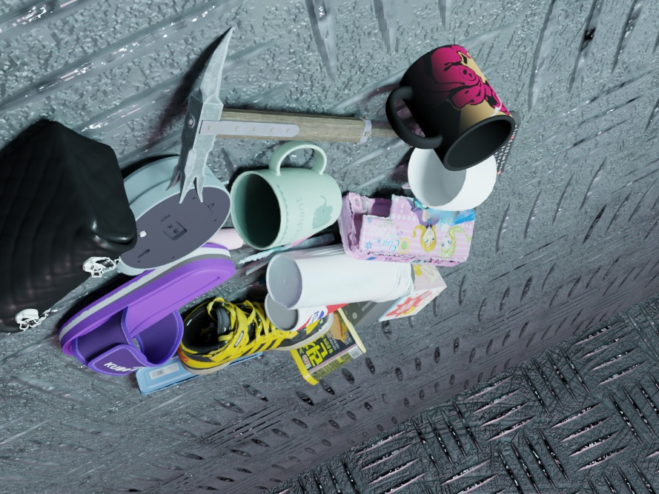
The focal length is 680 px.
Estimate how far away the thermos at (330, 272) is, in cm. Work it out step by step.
Opposite edges: (266, 281), (411, 269)
Real span parallel to the image plane ~ 19.6 cm
Apparent span = sqrt((411 - 266)**2 + (281 - 269)**2) = 145 px
Distance = focal length * real span / apparent span = 680 * 19.6 / 145 = 91.9 cm
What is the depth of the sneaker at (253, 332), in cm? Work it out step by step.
Opposite edges: (178, 356), (333, 313)
Real span parallel to the image plane ~ 23.1 cm
Apparent span = sqrt((333 - 178)**2 + (356 - 313)**2) = 161 px
Distance = focal length * real span / apparent span = 680 * 23.1 / 161 = 97.6 cm
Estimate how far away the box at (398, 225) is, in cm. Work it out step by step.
Opposite edges: (338, 222), (473, 233)
Real span parallel to the image plane ~ 18.1 cm
Apparent span = sqrt((473 - 338)**2 + (233 - 222)**2) = 135 px
Distance = focal length * real span / apparent span = 680 * 18.1 / 135 = 91.2 cm
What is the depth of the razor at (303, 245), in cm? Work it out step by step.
Opposite edges: (256, 281), (333, 233)
Real span parallel to the image plane ~ 12.9 cm
Apparent span = sqrt((333 - 256)**2 + (281 - 233)**2) = 91 px
Distance = focal length * real span / apparent span = 680 * 12.9 / 91 = 96.4 cm
